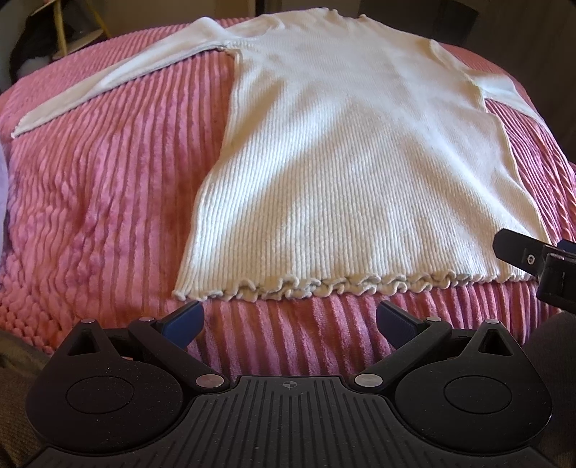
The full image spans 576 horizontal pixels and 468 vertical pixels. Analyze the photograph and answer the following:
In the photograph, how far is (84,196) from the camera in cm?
22.7

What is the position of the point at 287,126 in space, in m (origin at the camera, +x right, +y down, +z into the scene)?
(-0.004, -0.116, 0.261)

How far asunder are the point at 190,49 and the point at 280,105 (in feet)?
0.781

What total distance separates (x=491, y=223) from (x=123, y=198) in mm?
380

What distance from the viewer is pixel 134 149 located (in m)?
0.253

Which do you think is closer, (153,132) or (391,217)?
(391,217)

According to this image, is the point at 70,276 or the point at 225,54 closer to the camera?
the point at 70,276

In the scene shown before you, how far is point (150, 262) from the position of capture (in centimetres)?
20.8

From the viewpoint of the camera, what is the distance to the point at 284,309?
0.198 meters

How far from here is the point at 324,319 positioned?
19.5cm

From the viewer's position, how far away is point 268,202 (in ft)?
0.746

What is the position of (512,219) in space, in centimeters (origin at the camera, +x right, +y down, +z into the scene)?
(25.6, -2.3, 23.5)

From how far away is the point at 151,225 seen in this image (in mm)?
221

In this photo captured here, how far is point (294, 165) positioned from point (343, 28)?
1.288 feet

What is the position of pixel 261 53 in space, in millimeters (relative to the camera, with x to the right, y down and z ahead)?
(-46, -285, 343)

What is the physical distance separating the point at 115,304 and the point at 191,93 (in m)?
0.267

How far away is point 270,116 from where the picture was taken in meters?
0.267

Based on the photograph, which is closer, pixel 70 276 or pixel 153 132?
pixel 70 276

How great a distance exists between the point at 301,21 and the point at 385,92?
0.299 metres

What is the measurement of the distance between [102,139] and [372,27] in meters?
0.531

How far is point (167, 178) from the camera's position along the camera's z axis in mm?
243

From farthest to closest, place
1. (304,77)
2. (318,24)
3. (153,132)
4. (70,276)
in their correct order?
(318,24) → (304,77) → (153,132) → (70,276)

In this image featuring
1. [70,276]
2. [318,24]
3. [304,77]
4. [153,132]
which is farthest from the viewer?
[318,24]
